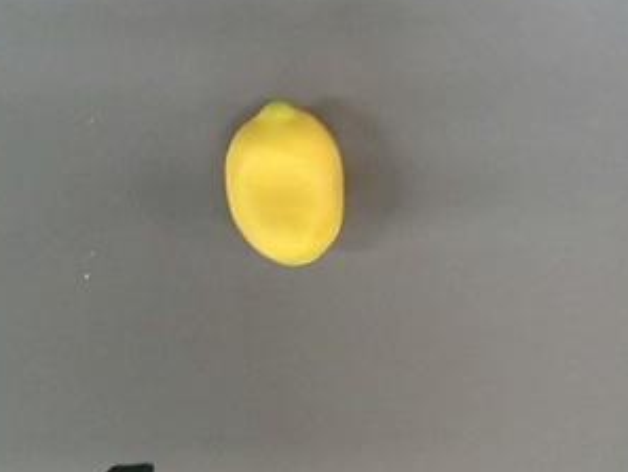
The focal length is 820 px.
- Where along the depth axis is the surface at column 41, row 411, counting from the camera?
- About 573 millimeters.
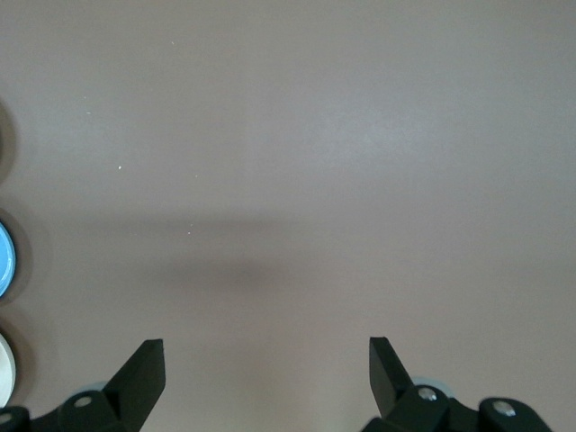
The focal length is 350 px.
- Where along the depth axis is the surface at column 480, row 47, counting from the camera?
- About 528 millimeters.
